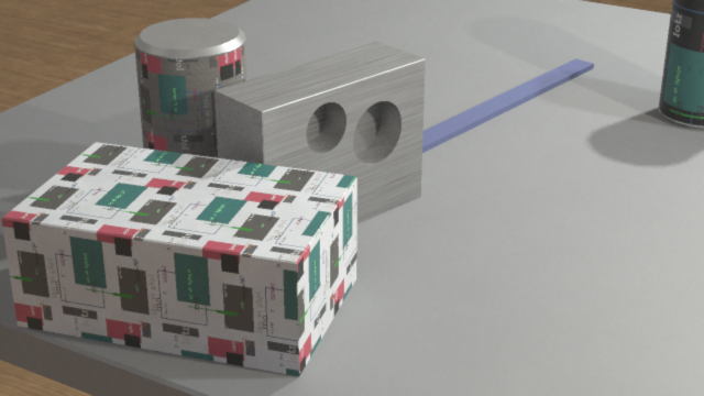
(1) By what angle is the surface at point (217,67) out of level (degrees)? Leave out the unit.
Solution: 90
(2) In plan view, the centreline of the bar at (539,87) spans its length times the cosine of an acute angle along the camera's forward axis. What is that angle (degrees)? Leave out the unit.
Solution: 41
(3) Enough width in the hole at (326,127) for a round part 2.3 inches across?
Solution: no
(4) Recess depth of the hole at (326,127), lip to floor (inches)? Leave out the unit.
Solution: 0.7
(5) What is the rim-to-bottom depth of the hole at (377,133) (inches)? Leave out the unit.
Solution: 0.8
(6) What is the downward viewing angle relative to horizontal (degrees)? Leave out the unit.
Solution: 27
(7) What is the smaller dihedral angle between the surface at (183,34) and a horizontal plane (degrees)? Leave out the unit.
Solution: 0
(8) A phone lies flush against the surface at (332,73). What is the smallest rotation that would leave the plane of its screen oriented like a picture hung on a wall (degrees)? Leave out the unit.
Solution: 90
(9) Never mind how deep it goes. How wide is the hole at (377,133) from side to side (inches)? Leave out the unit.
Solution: 1.7
